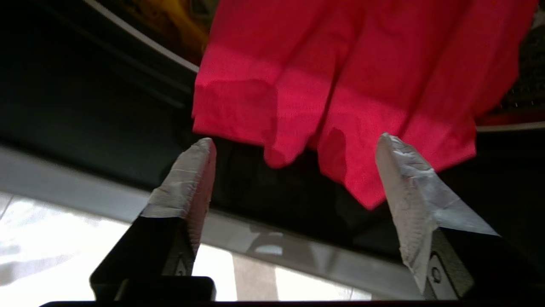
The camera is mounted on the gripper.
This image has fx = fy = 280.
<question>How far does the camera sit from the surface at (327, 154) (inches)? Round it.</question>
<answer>8</answer>
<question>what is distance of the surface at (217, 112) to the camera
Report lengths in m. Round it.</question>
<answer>0.20</answer>
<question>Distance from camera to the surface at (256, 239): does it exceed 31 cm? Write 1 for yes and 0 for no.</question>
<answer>0</answer>
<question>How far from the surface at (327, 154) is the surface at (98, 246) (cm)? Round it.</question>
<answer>51</answer>
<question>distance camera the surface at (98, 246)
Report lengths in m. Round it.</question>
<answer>0.51</answer>
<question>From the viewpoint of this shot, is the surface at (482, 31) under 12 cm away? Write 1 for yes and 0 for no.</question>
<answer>0</answer>
